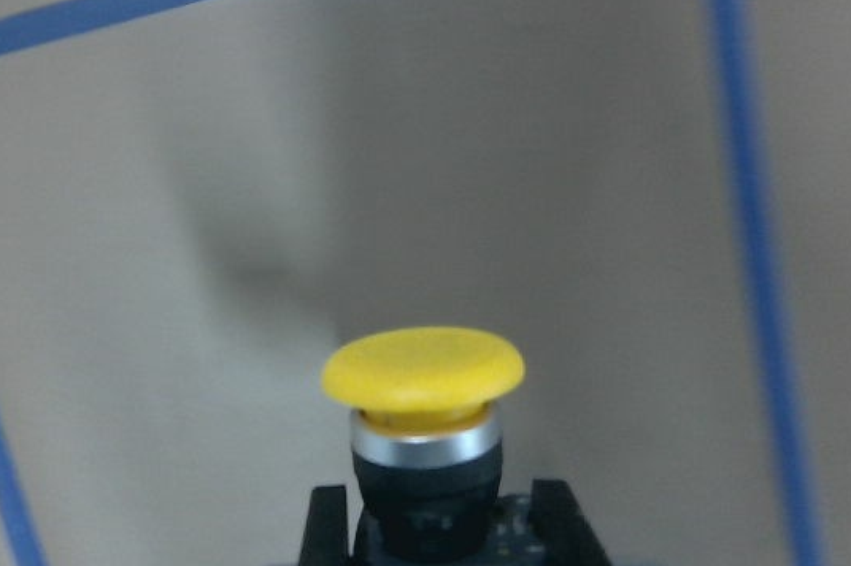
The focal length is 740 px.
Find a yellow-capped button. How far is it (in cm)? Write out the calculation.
Pixel: (421, 368)
Edges: (321, 381), (521, 381)
Span in pixels = 521 − 321 = 200 px
Physical span ≈ 4.0 cm
Depth = focal length × physical span ÷ span in pixels = 740 × 4.0 ÷ 200 = 14.8 cm
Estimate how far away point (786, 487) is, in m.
0.22
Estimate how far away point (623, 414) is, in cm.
22.0
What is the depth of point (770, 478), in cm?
22.3
